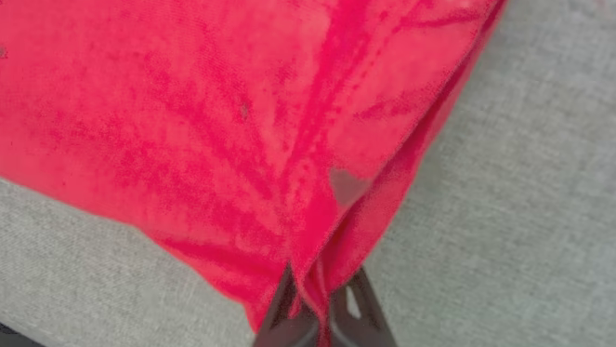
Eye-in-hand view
Operator: what's the real distance pixel (309, 73) to pixel (234, 228)
Roughly is fine. Tell me briefly.
Robot: Straight line: 5 centimetres.
Operator: Out of pixel (161, 317) and pixel (275, 44), which is closer in? Tell me briefly.
Robot: It looks like pixel (275, 44) is nearer.
Operator: Tell me the distance from the viewpoint to pixel (90, 205). Roughly is fine. Tell me briefly.
Robot: 15 centimetres, roughly.
Operator: Give an estimate of the distance between pixel (517, 213) and pixel (180, 119). Roughly is fine. Tell me briefly.
Robot: My estimate is 10 centimetres.
Operator: What's the as-the-crow-flies distance from pixel (161, 317) to pixel (90, 205)? Roughly is fine. Tell me briefly.
Robot: They're about 4 centimetres apart.
